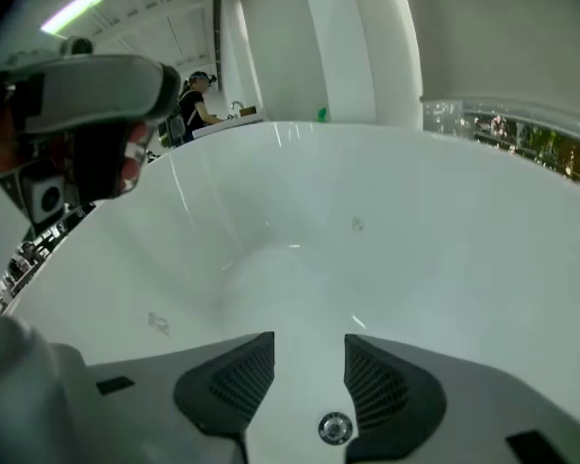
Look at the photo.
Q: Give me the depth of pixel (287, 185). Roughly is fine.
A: Depth: 64 cm.
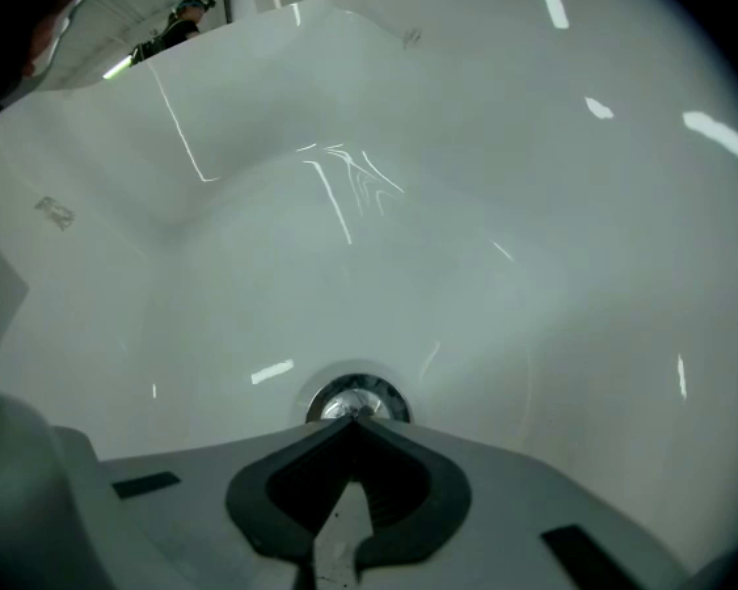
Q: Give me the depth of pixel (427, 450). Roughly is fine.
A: Depth: 6 cm.
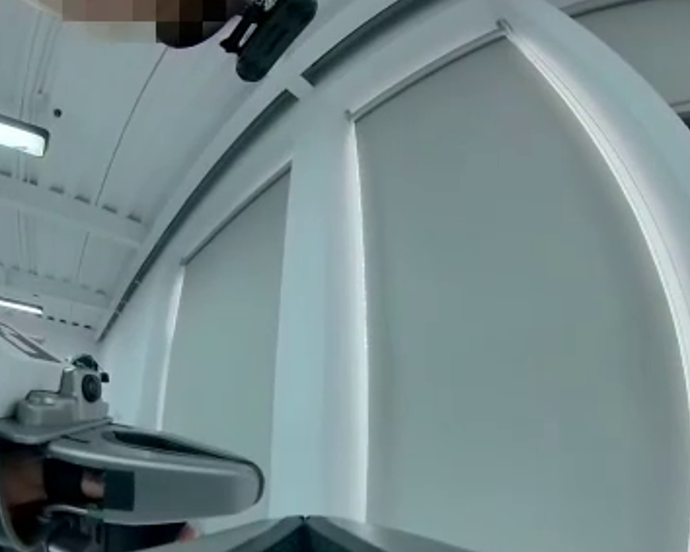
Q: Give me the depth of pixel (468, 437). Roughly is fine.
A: Depth: 58 cm.
